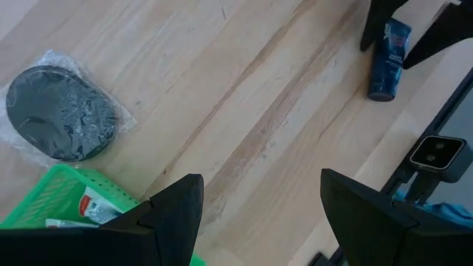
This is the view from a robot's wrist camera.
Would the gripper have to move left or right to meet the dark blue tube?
right
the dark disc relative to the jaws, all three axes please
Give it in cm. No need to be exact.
18 cm left; 0 cm up; 12 cm forward
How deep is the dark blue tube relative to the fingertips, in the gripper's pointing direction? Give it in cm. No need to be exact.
20 cm
